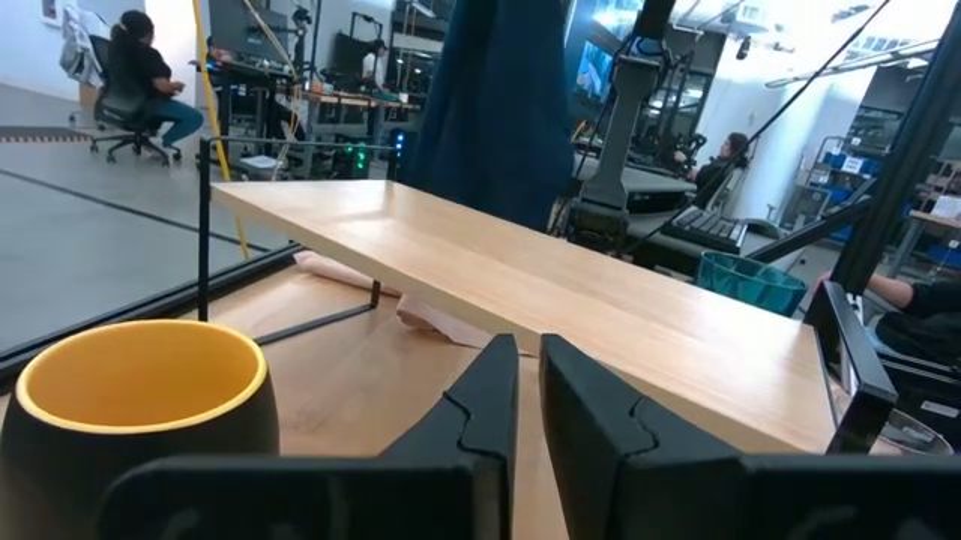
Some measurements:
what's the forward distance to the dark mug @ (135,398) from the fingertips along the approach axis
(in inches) 3.9
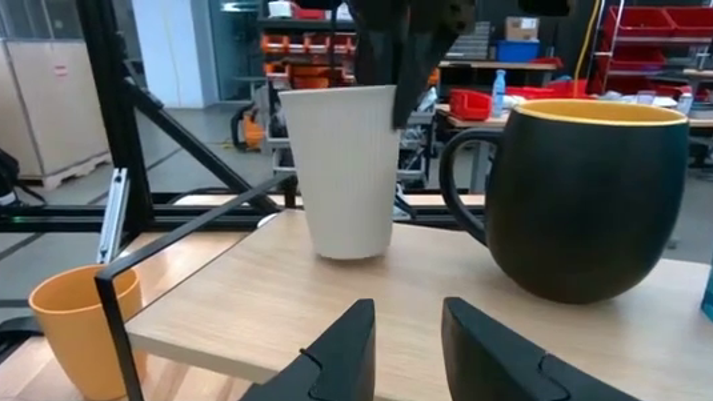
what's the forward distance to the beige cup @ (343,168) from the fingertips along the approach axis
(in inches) 6.5
